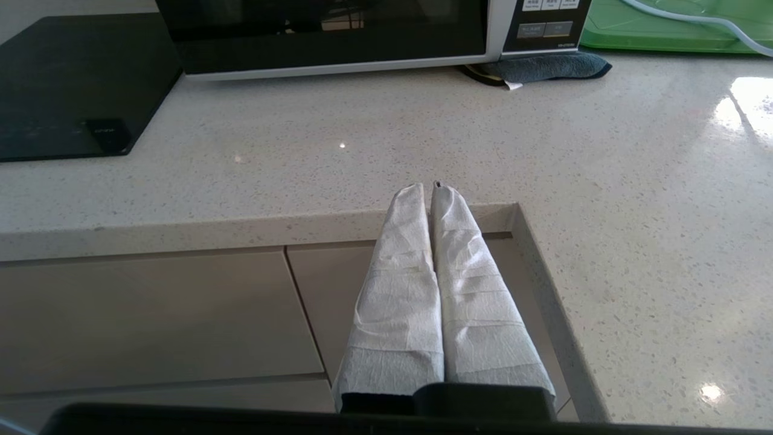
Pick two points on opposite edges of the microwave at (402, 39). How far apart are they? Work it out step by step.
Real span ≈ 47.2 cm
Edges: (172, 39), (579, 39)
Apparent span = 579 - 172 = 407 px
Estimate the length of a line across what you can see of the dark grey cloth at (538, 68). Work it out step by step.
Real span ≈ 15.5 cm
Edges: (486, 72), (609, 63)
Apparent span = sqrt((609 - 486)^2 + (72 - 63)^2) = 123 px
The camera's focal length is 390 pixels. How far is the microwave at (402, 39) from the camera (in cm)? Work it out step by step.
Depth = focal length * real span / apparent span = 390 * 47.2 / 407 = 45.2 cm
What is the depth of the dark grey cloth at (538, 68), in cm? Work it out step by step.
Depth = focal length * real span / apparent span = 390 * 15.5 / 123 = 49.1 cm
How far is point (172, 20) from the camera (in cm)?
41.4
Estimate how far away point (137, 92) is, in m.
0.50
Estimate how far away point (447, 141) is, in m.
0.40
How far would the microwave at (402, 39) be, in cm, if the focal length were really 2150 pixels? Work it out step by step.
Depth = focal length * real span / apparent span = 2150 * 47.2 / 407 = 249.3 cm
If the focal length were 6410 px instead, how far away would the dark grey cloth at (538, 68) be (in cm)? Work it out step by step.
Depth = focal length * real span / apparent span = 6410 * 15.5 / 123 = 807.8 cm
